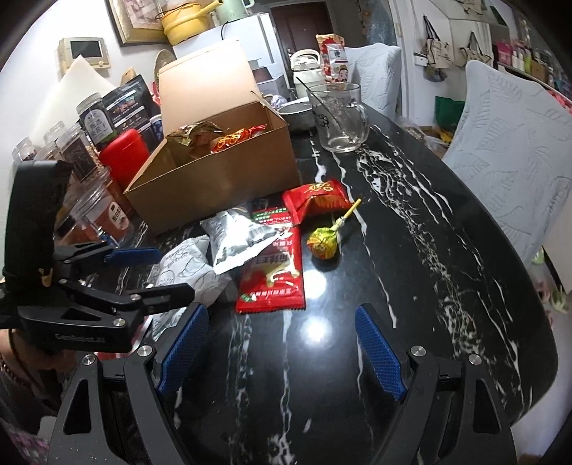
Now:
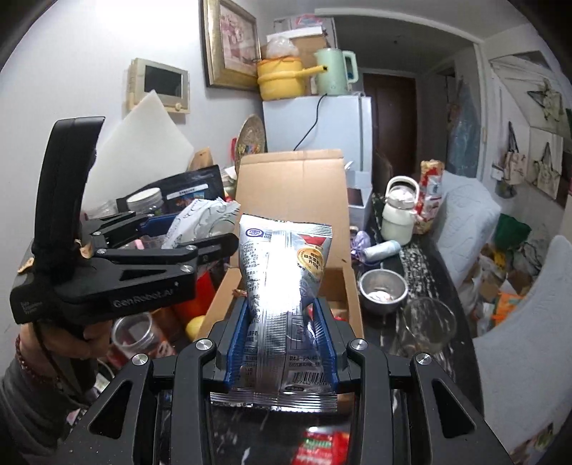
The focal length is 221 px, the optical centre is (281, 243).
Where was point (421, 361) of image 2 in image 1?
on the gripper
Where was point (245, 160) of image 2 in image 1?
[162, 70]
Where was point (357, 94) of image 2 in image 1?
[256, 14]
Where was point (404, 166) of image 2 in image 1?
hidden
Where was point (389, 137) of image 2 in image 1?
hidden
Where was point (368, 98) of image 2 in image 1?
[267, 15]
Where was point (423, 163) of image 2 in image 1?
[317, 36]
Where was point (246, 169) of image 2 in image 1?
[164, 74]
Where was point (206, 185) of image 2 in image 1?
[134, 90]
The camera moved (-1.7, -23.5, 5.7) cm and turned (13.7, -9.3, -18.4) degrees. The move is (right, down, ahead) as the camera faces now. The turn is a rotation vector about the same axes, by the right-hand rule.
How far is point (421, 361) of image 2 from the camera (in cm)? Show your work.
Match in image 1: it moves with the camera, so can't triangulate
Depth by eye ≈ 6.0 cm
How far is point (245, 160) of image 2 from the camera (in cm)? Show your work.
Match in image 1: (162, 70)
Lens distortion: too large to triangulate
Depth by eye ≈ 46.8 cm
